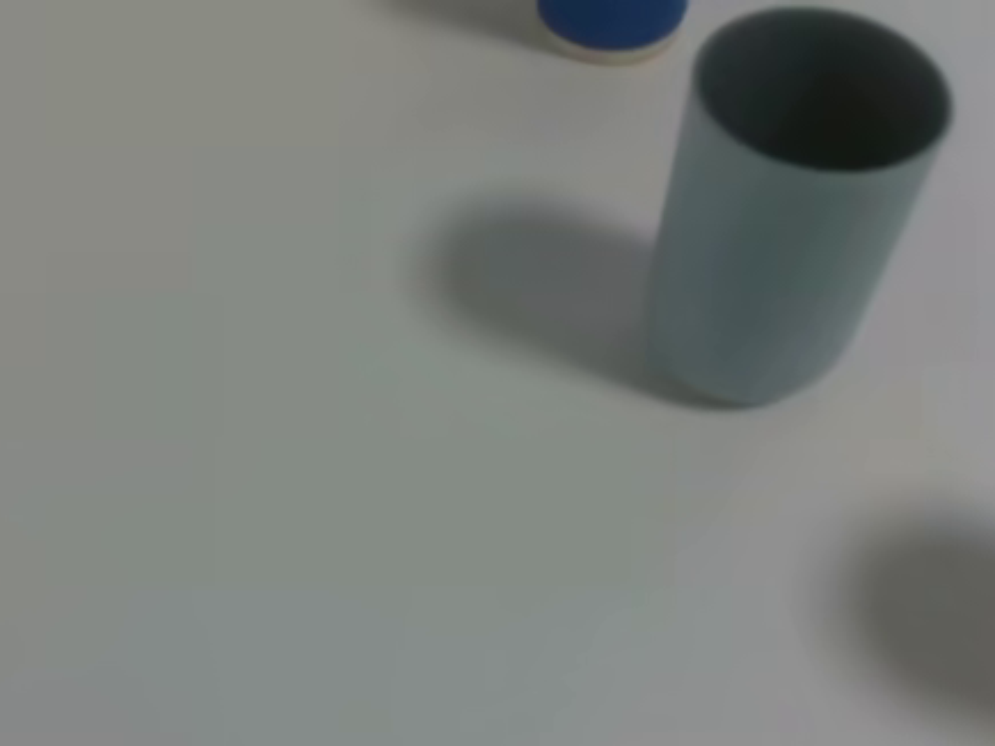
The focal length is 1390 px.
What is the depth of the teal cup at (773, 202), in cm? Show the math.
Physical size ≈ 6.7 cm
Opposite edges: (676, 158), (890, 255)
Size in pixels = sqrt((890 - 676)^2 + (255 - 158)^2) = 235 px
Distance from the camera = focal length * physical size / size in pixels = 1390 * 6.7 / 235 = 39.6 cm
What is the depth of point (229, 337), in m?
0.455
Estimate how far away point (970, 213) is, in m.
0.487
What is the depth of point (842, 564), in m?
0.409
